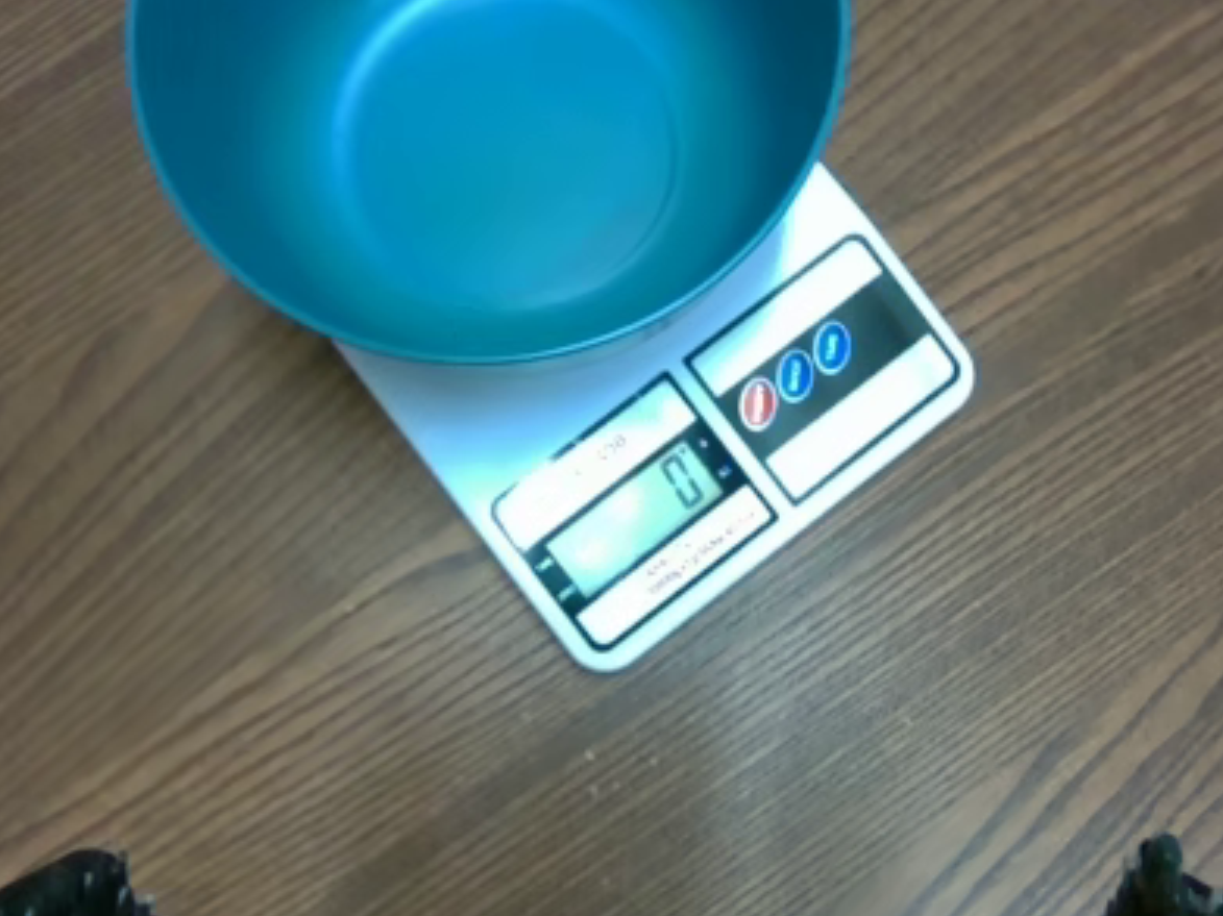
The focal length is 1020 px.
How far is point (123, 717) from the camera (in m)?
0.313
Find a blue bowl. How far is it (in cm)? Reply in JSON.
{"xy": [477, 164], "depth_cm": 29.8}
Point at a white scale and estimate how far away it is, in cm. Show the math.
Pixel: (642, 458)
Opposite edges: (469, 517), (865, 217)
Size in pixels = sqrt((865 - 469)**2 + (517 - 217)**2) = 497 px
Real size ~ 15.1 cm
Distance = focal length * real size / size in pixels = 1020 * 15.1 / 497 = 31.0 cm
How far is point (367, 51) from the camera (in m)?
0.296
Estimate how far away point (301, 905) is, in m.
0.306
